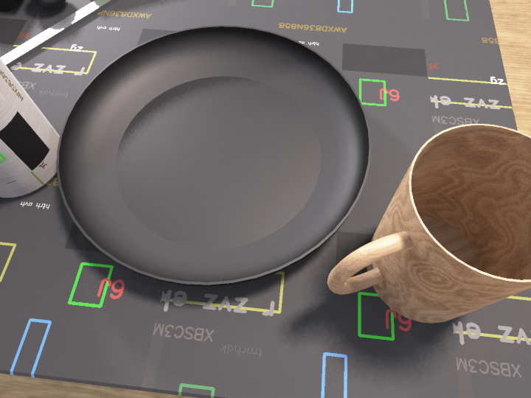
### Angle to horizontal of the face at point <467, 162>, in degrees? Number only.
89

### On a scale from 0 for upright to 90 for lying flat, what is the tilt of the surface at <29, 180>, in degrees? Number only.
0

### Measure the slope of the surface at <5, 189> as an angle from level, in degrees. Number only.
90

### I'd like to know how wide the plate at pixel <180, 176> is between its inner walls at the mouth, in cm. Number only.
24

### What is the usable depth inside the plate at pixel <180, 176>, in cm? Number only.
3

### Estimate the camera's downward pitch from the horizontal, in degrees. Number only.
63

